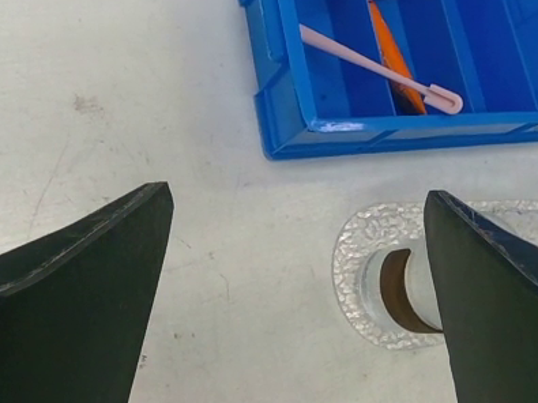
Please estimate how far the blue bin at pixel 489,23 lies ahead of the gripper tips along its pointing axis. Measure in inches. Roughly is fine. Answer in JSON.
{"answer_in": 14}
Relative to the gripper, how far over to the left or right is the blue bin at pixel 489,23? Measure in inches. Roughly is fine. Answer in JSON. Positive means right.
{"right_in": 7}
